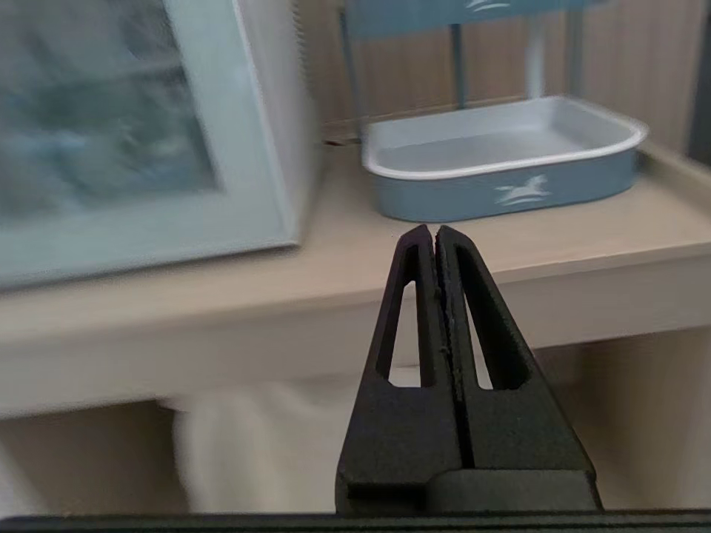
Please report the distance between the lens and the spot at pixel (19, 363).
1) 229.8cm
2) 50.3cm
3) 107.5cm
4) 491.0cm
2)
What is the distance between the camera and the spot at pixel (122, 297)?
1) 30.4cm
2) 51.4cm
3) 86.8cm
2)
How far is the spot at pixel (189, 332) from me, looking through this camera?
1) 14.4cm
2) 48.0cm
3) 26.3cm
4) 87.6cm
2)
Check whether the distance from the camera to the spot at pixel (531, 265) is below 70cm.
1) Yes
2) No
1)
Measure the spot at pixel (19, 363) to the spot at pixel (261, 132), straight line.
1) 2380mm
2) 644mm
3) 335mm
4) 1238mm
3)
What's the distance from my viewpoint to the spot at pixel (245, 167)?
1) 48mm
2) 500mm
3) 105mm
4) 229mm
2)
